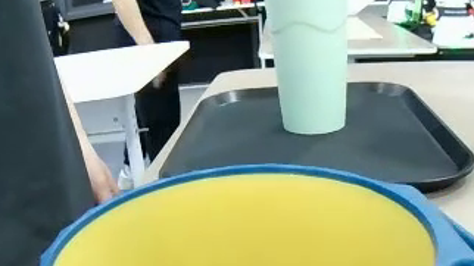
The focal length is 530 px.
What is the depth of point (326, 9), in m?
0.478
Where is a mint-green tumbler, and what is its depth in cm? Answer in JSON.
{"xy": [308, 6], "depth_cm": 47.4}
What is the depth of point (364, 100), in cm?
63.6
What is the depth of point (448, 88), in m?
0.692
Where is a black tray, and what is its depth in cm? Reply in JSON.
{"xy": [396, 141], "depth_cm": 49.1}
